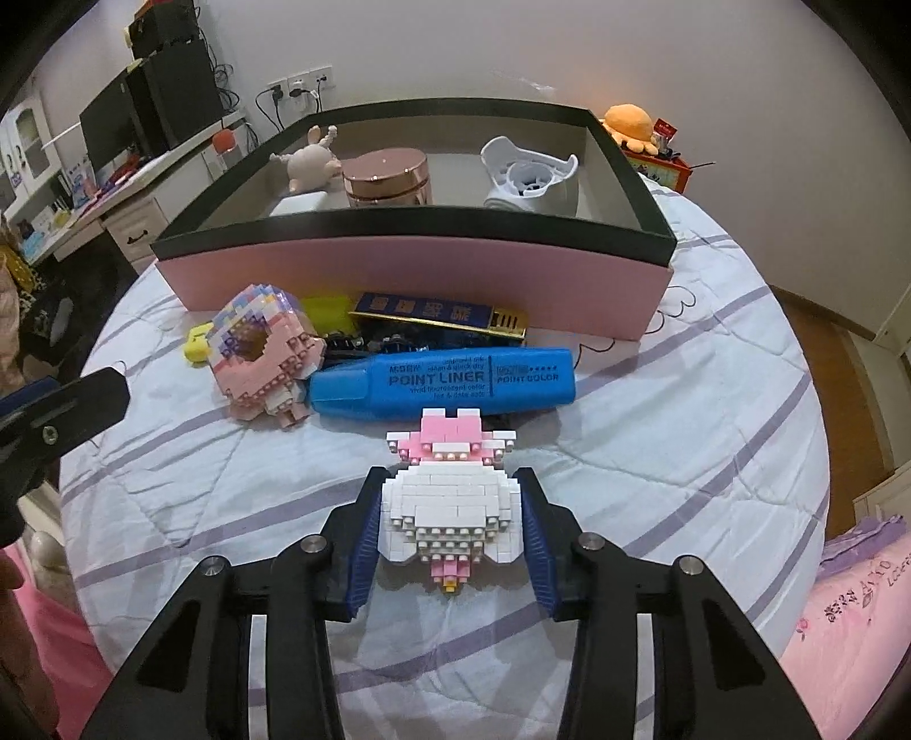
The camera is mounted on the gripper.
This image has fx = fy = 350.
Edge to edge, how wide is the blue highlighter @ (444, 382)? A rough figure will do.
0.02 metres.

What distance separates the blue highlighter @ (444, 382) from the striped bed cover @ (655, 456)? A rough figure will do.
0.09 metres.

